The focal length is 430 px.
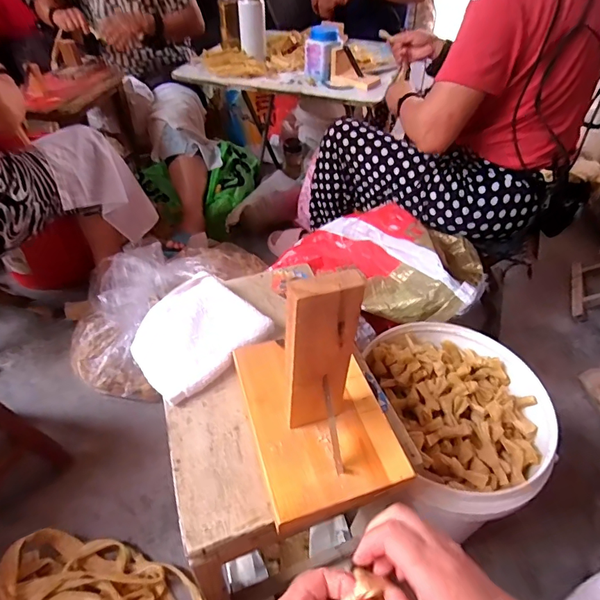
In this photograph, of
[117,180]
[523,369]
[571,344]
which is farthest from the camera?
[571,344]

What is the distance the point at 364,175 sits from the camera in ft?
3.431

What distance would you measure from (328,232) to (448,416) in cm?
51.7

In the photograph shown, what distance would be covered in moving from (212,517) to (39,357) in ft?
2.882

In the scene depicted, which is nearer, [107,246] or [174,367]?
[174,367]

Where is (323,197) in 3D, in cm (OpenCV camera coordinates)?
(6.2, -27.2, 114.6)

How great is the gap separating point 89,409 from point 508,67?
42.43 inches

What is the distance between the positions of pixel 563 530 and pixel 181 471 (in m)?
0.767

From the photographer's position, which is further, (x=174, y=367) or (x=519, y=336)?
(x=519, y=336)

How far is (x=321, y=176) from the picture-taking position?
110.4 centimetres

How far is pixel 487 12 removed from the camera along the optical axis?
2.441ft

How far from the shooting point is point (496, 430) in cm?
63.4

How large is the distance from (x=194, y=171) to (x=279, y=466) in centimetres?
117.8

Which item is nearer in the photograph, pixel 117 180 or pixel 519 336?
pixel 117 180

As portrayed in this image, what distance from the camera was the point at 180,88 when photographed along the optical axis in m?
1.490

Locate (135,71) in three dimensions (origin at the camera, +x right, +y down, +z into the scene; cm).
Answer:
(-58.5, -80.9, 153.0)

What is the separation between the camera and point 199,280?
2.017 feet

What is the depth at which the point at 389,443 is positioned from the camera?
1.437ft

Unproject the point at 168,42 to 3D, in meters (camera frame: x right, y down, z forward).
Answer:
(-0.463, -0.905, 1.518)

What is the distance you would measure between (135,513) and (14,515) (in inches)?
8.42

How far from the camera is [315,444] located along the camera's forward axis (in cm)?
43.8

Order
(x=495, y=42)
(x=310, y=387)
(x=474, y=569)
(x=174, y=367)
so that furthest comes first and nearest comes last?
(x=495, y=42) → (x=174, y=367) → (x=310, y=387) → (x=474, y=569)

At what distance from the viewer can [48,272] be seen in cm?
121.3
